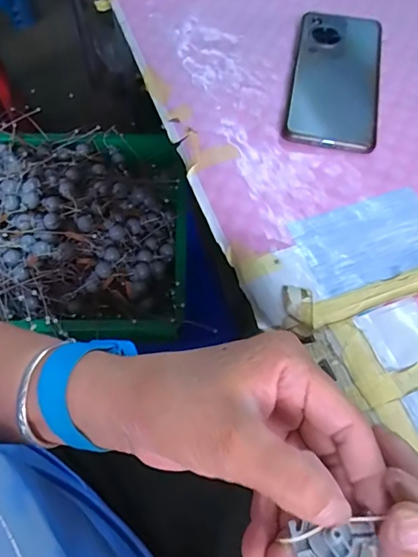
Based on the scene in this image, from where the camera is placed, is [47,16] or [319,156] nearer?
[319,156]

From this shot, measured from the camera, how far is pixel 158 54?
1.437 feet

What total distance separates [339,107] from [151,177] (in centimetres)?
44.8

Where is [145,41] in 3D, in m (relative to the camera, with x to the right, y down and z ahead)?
(-0.062, -0.231, 0.450)

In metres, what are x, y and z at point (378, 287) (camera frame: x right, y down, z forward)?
(0.119, 0.006, 0.329)

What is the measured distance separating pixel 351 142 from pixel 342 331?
0.165 metres

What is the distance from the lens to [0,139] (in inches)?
30.76

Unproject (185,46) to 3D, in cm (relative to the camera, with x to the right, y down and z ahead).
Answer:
(-2.3, -22.1, 44.0)

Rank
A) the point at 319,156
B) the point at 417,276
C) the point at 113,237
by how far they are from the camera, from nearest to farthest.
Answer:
1. the point at 417,276
2. the point at 319,156
3. the point at 113,237

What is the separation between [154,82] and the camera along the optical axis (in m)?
0.428

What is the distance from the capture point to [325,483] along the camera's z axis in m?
0.188

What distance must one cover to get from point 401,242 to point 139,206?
46.7 centimetres

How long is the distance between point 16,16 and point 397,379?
65.66 inches

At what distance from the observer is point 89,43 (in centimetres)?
130.0

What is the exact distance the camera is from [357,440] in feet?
0.685

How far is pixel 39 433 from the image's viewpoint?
26.0cm

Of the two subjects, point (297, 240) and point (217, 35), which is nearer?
point (297, 240)

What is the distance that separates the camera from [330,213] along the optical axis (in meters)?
0.363

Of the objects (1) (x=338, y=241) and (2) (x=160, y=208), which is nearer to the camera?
(1) (x=338, y=241)

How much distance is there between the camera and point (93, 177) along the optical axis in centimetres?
73.5

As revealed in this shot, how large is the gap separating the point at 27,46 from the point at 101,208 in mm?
1103

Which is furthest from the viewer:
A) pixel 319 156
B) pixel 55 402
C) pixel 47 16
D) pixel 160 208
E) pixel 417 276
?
pixel 47 16

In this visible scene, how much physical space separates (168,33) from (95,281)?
0.345 metres
